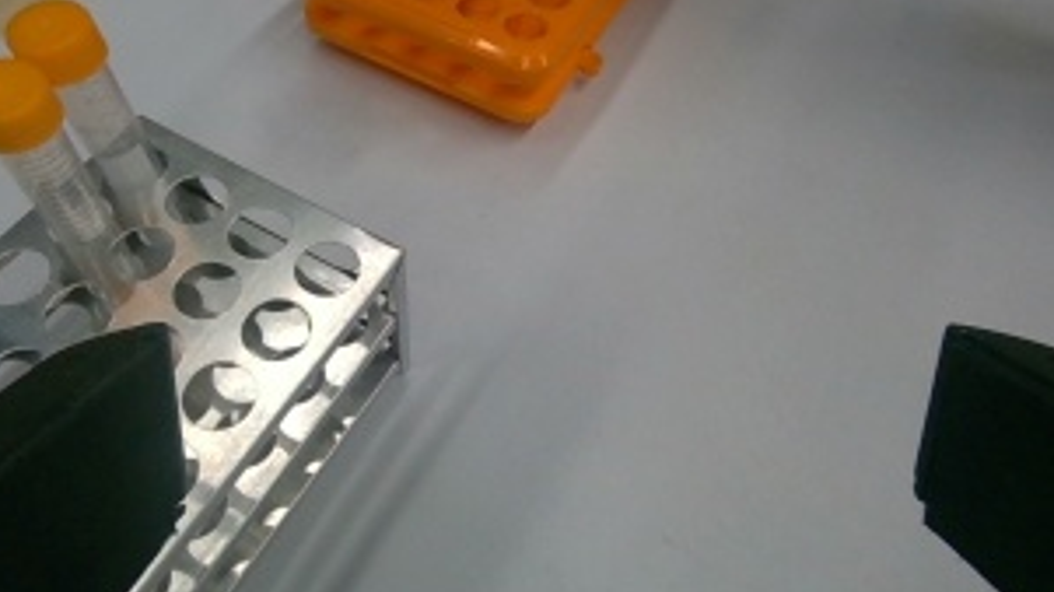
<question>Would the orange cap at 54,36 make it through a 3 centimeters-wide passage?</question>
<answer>yes</answer>
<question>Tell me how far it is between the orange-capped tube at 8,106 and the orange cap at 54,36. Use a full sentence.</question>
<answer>A string stretched from the orange-capped tube at 8,106 to the orange cap at 54,36 would measure 2.3 centimeters.</answer>
